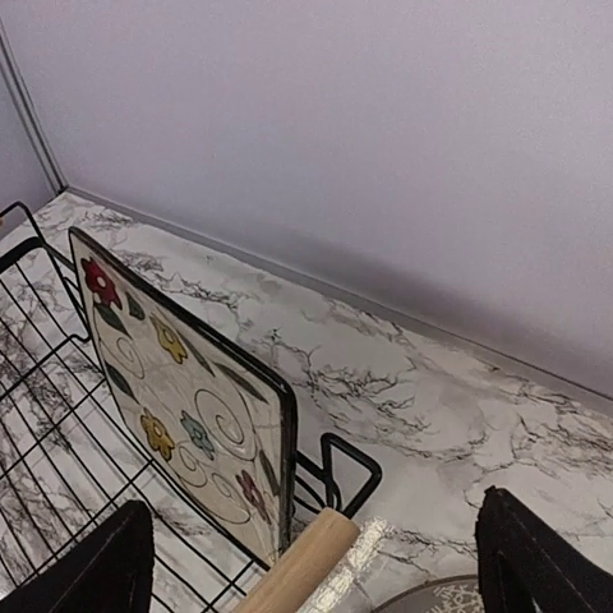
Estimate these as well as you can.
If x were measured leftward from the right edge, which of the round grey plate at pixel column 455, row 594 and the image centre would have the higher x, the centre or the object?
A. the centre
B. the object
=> A
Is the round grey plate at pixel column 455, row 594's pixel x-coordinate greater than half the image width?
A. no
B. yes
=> B
